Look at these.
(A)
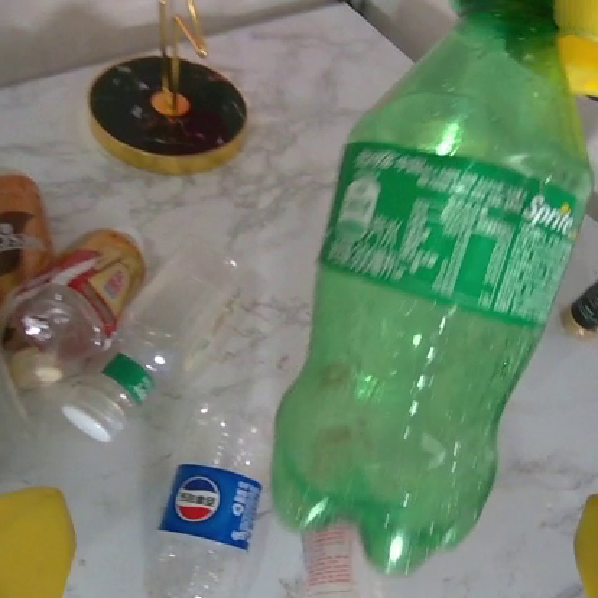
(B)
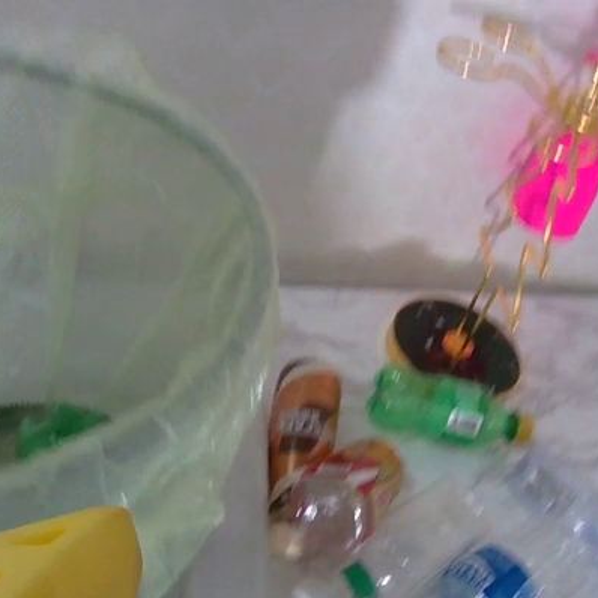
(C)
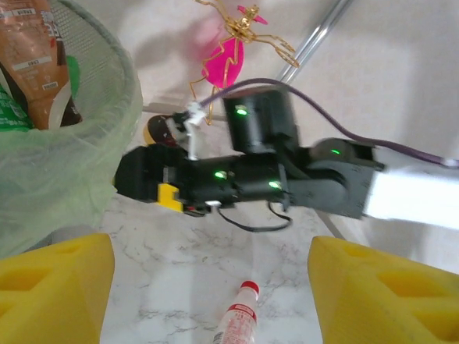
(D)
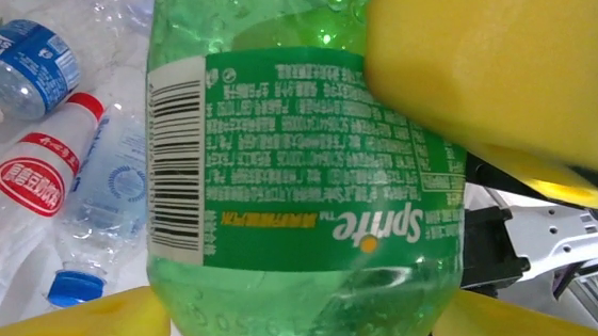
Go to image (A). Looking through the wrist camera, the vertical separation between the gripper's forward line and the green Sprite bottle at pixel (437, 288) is 2.4 cm up.
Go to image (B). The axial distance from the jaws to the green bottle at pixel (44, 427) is 27.0 cm.
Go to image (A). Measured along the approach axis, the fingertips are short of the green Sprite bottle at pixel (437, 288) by 4.3 cm.
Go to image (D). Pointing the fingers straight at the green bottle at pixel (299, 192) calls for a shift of 0.0 cm to the left and 4.1 cm up.
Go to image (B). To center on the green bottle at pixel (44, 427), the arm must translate left.
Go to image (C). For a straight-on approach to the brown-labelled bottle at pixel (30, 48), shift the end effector 12.2 cm to the left and 3.5 cm up.
